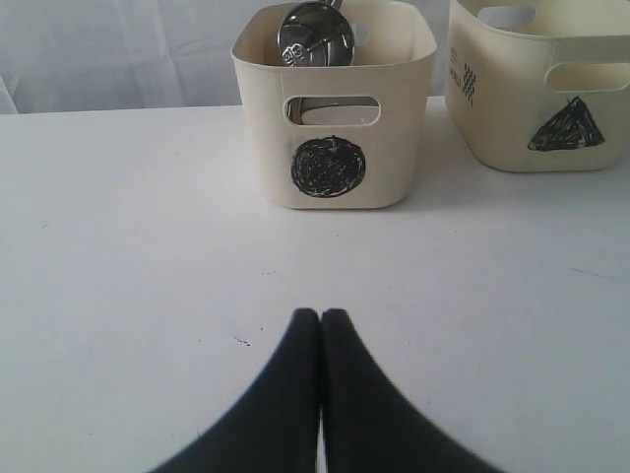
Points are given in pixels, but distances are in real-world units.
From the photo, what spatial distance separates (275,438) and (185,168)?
1.685ft

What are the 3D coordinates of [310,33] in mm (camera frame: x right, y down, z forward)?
(-3, -176, 475)

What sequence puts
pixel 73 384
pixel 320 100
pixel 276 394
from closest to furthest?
pixel 276 394, pixel 73 384, pixel 320 100

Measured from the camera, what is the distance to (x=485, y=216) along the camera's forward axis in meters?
0.452

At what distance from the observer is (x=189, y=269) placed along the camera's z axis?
1.332 ft

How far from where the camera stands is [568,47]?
1.368ft

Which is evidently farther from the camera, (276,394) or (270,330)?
(270,330)

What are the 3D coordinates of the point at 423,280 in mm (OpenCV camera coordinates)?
(87, 52, 383)

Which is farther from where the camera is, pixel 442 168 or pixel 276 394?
pixel 442 168

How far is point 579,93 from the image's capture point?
1.467 feet

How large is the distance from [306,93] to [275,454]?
348mm

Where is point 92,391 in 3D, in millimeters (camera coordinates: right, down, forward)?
(-141, 112, 311)

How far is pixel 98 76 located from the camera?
753mm

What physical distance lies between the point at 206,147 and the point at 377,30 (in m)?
0.249

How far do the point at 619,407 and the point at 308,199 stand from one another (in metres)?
0.281

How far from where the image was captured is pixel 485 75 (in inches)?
18.98

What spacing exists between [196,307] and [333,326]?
0.920 feet

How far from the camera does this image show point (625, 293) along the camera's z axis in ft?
1.193

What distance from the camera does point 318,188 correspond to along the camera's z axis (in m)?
0.445

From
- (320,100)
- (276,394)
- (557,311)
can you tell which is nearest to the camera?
(276,394)

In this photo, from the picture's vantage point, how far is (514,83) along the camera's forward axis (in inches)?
17.79

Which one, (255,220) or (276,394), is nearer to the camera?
(276,394)

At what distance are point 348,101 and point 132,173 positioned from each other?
26.9cm
